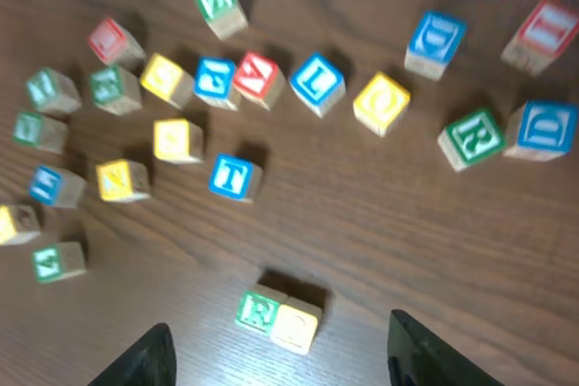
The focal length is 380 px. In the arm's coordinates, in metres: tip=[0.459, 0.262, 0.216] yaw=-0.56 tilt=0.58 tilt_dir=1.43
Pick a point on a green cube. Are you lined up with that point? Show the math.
Green cube: pixel (473, 139)
Going straight down, the gripper lands at: (340, 277)
Offset right in the picture ≈ 0.092 m
Offset up in the picture ≈ 0.098 m
Picture right, in the arm's axes = (cos(yaw), sin(yaw)) = (cos(-0.56), sin(-0.56)) = (0.847, -0.531)
Picture up, in the arm's axes = (-sin(yaw), cos(yaw)) = (0.531, 0.847)
Move = offset right × picture right + offset up × picture up = 0.092 × (0.847, -0.531) + 0.098 × (0.531, 0.847) = (0.130, 0.034) m
Goal = tip + move = (0.459, 0.262) + (0.130, 0.034) = (0.589, 0.296) m
Distance to move = √(0.130² + 0.034²) = 0.134 m
Lined up (within 0.02 m)? 0.134 ≥ 0.02, so no
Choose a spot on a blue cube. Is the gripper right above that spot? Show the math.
Blue cube: pixel (318, 87)
Going straight down, the gripper lands at: (340, 277)
Offset right in the picture ≈ -0.012 m
Offset up in the picture ≈ 0.144 m
Picture right, in the arm's axes = (cos(yaw), sin(yaw)) = (cos(-0.56), sin(-0.56)) = (0.847, -0.531)
Picture up, in the arm's axes = (-sin(yaw), cos(yaw)) = (0.531, 0.847)
Move = offset right × picture right + offset up × picture up = -0.012 × (0.847, -0.531) + 0.144 × (0.531, 0.847) = (0.066, 0.128) m
Goal = tip + move = (0.459, 0.262) + (0.066, 0.128) = (0.525, 0.390) m
Distance to move = √(0.066² + 0.128²) = 0.144 m
Lined up (within 0.02 m)? 0.144 ≥ 0.02, so no
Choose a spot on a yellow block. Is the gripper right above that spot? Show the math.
Yellow block: pixel (163, 74)
Going straight down, the gripper lands at: (340, 277)
Offset right in the picture ≈ -0.142 m
Offset up in the picture ≈ 0.167 m
Picture right, in the arm's axes = (cos(yaw), sin(yaw)) = (cos(-0.56), sin(-0.56)) = (0.847, -0.531)
Picture up, in the arm's axes = (-sin(yaw), cos(yaw)) = (0.531, 0.847)
Move = offset right × picture right + offset up × picture up = -0.142 × (0.847, -0.531) + 0.167 × (0.531, 0.847) = (-0.032, 0.217) m
Goal = tip + move = (0.459, 0.262) + (-0.032, 0.217) = (0.427, 0.479) m
Distance to move = √((-0.032)² + 0.217²) = 0.219 m
Lined up (within 0.02 m)? 0.219 ≥ 0.02, so no
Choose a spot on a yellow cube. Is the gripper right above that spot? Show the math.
Yellow cube: pixel (381, 103)
Going straight down, the gripper lands at: (340, 277)
Offset right in the picture ≈ 0.034 m
Offset up in the picture ≈ 0.127 m
Picture right, in the arm's axes = (cos(yaw), sin(yaw)) = (cos(-0.56), sin(-0.56)) = (0.847, -0.531)
Picture up, in the arm's axes = (-sin(yaw), cos(yaw)) = (0.531, 0.847)
Move = offset right × picture right + offset up × picture up = 0.034 × (0.847, -0.531) + 0.127 × (0.531, 0.847) = (0.096, 0.090) m
Goal = tip + move = (0.459, 0.262) + (0.096, 0.090) = (0.555, 0.352) m
Distance to move = √(0.096² + 0.090²) = 0.132 m
Lined up (within 0.02 m)? 0.132 ≥ 0.02, so no
